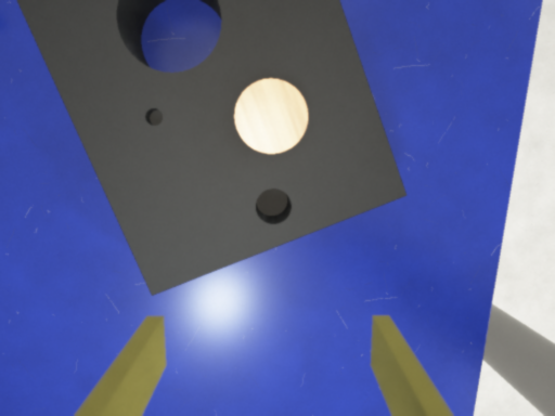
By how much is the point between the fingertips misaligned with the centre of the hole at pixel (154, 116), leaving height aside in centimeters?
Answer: 10 centimetres
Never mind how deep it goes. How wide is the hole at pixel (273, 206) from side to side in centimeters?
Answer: 2 centimetres
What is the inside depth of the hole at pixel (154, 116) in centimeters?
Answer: 1 centimetre
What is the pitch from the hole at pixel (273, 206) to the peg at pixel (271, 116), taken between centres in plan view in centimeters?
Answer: 5 centimetres
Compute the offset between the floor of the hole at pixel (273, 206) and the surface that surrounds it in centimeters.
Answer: 3 centimetres
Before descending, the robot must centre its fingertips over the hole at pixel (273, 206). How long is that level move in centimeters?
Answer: 3 centimetres
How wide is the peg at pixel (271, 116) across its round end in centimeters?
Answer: 4 centimetres
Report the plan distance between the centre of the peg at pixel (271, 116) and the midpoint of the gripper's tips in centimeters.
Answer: 8 centimetres
